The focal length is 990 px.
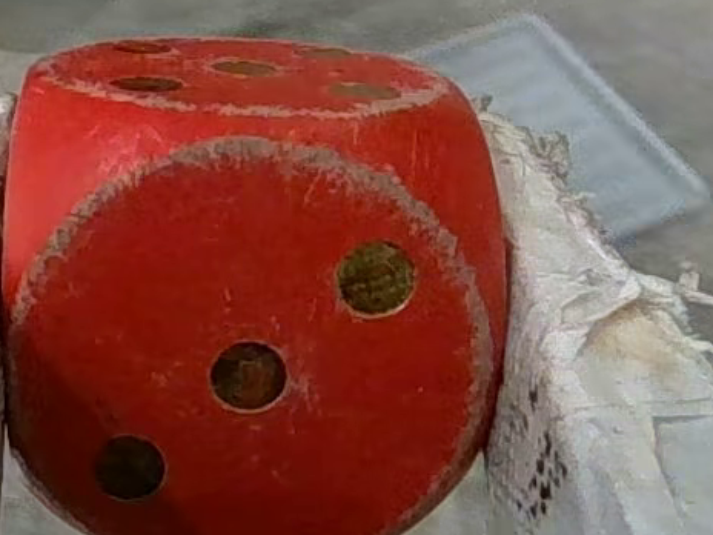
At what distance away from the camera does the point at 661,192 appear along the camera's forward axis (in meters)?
0.950

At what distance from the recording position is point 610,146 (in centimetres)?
97.8

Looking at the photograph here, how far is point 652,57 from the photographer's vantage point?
1054 mm

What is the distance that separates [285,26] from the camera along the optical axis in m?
1.050

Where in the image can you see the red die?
(246,311)

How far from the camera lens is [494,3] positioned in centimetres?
108.9
